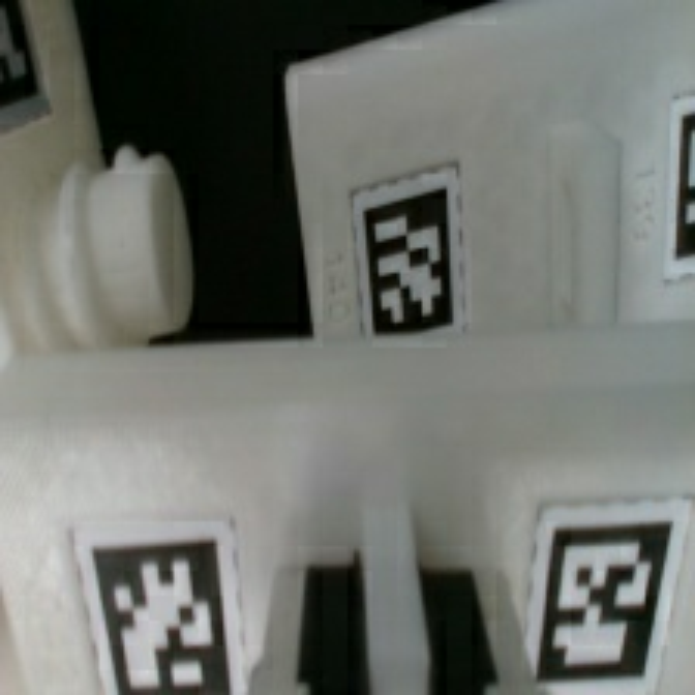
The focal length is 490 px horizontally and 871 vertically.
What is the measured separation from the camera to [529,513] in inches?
2.89

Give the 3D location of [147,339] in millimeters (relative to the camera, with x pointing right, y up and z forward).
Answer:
(-39, 0, 94)

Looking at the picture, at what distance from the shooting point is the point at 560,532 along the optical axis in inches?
2.92

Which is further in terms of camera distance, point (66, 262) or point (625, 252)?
point (625, 252)

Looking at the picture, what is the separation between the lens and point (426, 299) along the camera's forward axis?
121mm

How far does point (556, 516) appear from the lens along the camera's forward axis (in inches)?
2.90

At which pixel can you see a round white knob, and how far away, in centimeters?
[107, 243], 8.8 centimeters

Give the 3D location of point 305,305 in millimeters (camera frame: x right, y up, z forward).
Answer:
(-13, 6, 133)

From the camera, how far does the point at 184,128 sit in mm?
123

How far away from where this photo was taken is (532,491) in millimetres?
73

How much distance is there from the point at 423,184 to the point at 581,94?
37 mm

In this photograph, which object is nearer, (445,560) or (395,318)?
(445,560)

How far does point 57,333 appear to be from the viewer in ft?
0.292

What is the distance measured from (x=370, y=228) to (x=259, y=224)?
3.1 cm

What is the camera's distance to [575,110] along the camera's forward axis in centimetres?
11.2

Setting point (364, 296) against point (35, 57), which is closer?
point (35, 57)

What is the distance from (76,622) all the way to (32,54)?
6.3 cm
